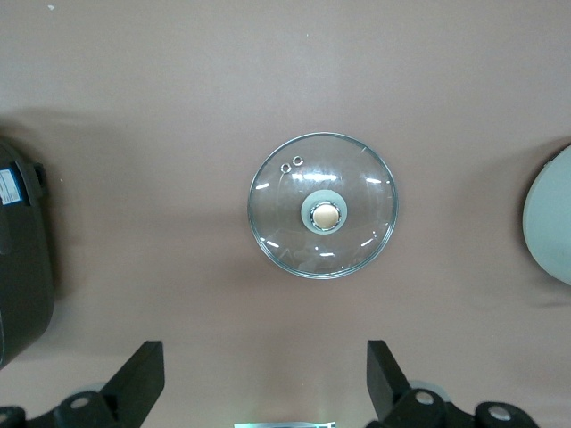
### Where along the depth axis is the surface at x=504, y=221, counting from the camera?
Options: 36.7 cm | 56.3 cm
56.3 cm

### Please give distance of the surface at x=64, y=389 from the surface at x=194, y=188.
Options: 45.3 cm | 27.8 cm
45.3 cm

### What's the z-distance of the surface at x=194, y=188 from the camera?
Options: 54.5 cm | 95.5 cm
54.5 cm

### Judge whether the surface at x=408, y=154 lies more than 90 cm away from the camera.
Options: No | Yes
No

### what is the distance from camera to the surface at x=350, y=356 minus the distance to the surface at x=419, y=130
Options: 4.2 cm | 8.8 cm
8.8 cm

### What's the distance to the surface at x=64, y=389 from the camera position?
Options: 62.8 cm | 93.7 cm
62.8 cm

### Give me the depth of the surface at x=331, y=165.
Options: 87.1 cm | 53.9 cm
53.9 cm

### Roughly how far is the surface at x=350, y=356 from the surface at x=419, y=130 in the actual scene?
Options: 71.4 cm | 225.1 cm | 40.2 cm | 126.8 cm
40.2 cm

